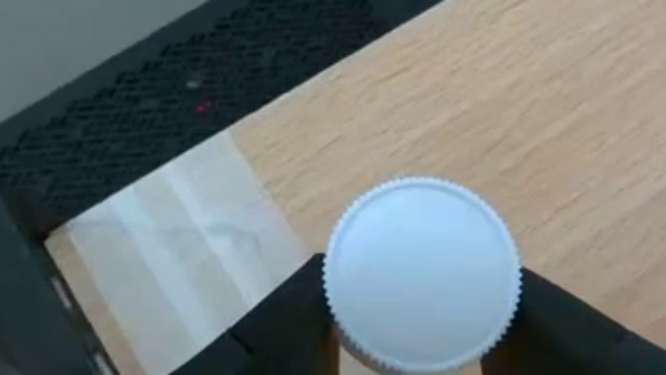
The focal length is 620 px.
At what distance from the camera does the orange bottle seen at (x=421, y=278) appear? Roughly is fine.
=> 0.08 m
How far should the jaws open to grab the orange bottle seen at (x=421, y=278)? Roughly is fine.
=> 0.03 m
